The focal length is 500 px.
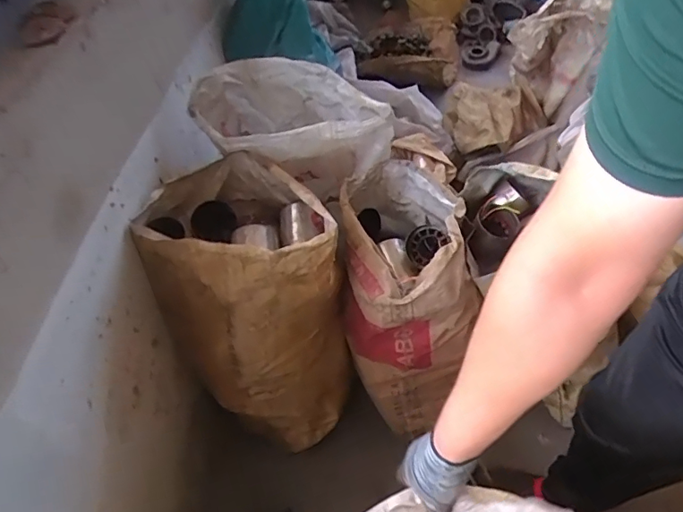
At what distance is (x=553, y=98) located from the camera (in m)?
1.680

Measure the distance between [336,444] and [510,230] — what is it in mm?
660

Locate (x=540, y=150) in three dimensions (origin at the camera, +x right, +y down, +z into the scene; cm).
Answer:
(61.5, -32.5, 150.8)

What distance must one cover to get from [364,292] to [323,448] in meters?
0.476

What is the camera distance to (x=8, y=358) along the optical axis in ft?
2.251

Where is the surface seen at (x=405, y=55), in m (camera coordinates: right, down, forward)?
(0.285, -0.877, 2.189)

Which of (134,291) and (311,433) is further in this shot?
(311,433)

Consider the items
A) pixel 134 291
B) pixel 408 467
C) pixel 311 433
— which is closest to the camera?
pixel 408 467

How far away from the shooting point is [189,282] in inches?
37.80

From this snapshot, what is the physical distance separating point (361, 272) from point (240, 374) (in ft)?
1.049

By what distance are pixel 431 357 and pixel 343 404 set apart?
31.1cm

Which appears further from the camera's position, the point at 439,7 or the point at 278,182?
the point at 439,7

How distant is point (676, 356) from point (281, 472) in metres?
0.898

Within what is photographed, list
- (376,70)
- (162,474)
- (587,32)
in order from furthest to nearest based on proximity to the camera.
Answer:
(376,70) > (587,32) > (162,474)

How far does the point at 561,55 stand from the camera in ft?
5.263

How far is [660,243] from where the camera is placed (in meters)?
0.327

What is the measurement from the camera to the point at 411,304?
0.910 meters

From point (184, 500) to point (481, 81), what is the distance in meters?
1.995

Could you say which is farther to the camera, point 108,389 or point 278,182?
point 278,182

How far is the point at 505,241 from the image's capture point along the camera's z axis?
3.390ft

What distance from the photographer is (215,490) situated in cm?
112.8

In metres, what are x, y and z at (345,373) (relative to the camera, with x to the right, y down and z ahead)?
(0.013, 0.283, 1.212)

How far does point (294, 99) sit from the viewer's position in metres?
1.246
